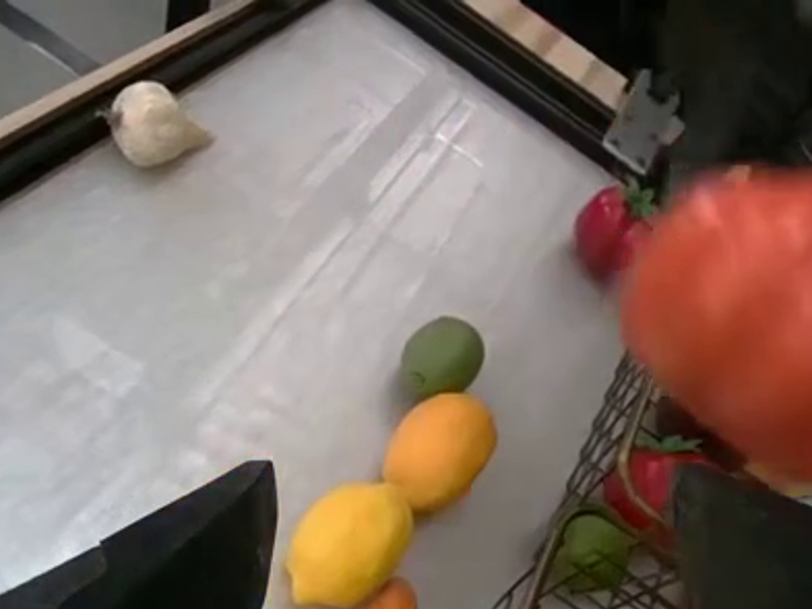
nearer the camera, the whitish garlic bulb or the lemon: lemon
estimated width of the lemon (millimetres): 55
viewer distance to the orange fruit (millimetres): 356
